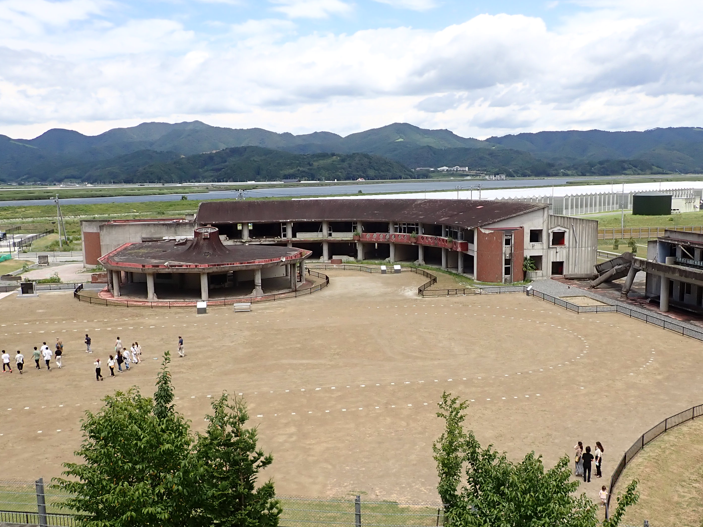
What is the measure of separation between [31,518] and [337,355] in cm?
2193

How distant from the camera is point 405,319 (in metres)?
48.9

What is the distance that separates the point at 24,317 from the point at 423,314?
1243 inches

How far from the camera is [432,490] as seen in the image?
21465 mm

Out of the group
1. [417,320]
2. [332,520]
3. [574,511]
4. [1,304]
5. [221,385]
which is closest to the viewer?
[574,511]

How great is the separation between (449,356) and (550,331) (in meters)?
9.82

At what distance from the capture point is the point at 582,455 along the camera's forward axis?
885 inches

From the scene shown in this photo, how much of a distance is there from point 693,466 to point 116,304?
47.8 meters

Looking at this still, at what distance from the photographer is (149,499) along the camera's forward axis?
14205 millimetres

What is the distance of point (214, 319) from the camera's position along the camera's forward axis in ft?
166

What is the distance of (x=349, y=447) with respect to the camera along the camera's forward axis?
25.2 metres

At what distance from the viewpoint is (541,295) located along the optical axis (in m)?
56.5

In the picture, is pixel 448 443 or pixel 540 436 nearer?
pixel 448 443

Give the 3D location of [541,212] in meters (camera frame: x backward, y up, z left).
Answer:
(-67.30, 5.36, -20.02)

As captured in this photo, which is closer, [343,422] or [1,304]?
[343,422]

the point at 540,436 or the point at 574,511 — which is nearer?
the point at 574,511

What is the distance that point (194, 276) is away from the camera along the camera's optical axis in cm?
6511

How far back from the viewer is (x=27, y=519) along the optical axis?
19261 millimetres

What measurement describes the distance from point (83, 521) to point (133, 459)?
1920 mm

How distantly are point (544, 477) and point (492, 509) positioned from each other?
52.3 inches

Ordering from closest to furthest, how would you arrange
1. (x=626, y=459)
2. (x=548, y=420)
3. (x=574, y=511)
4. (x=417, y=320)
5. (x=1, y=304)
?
1. (x=574, y=511)
2. (x=626, y=459)
3. (x=548, y=420)
4. (x=417, y=320)
5. (x=1, y=304)

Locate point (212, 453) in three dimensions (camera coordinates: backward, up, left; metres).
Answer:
(-14.58, -4.30, 3.12)

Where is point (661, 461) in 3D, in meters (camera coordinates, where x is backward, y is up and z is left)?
(-23.72, -7.54, -11.79)
